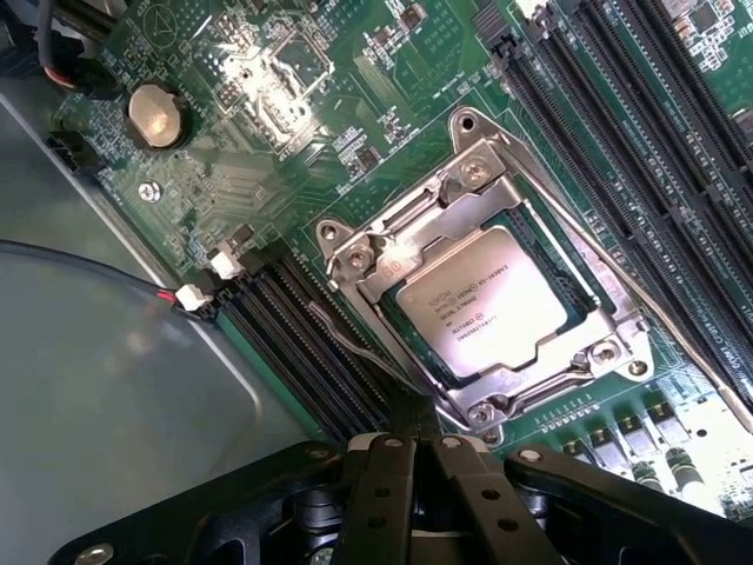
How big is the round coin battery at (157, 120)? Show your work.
Physical size ≈ 2.1 cm
Endpoints: (157, 84), (157, 148)
Apparent size = 148 − 84 = 64 px
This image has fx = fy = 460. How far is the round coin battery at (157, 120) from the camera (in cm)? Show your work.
Distance from the camera = focal length × physical size ÷ apparent size = 460 × 2.1 ÷ 64 = 15.1 cm
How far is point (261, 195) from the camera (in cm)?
16.1
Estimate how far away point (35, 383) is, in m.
0.123
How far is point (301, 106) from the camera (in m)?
0.147
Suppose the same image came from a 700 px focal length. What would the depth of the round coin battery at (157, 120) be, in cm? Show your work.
Distance from the camera = focal length × physical size ÷ apparent size = 700 × 2.1 ÷ 64 = 23.0 cm
